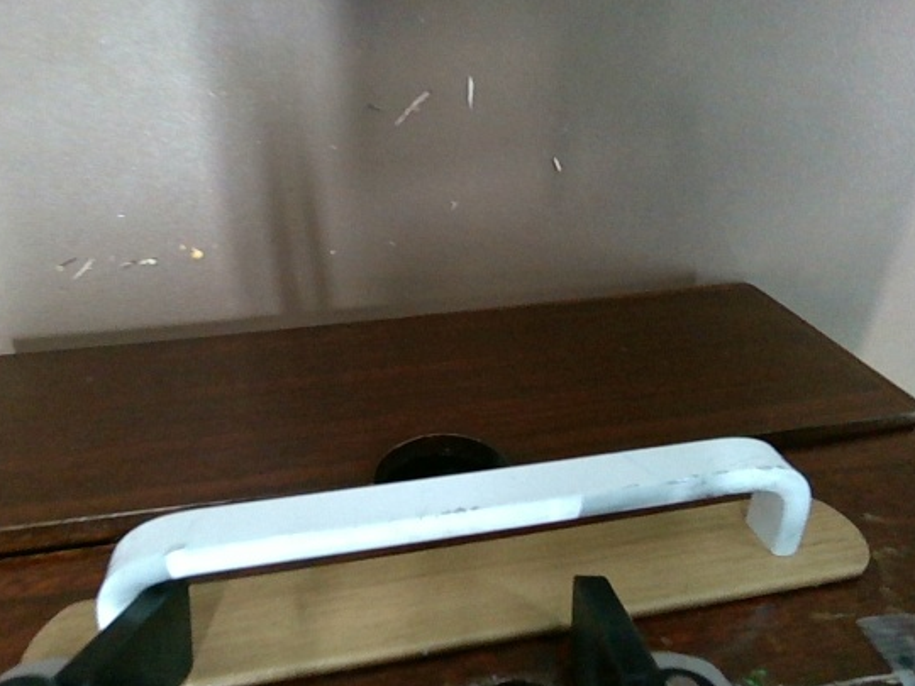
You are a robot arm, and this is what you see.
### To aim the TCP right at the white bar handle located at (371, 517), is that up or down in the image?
Direction: up.

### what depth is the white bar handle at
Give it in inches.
Somewhere near 5.4 inches.

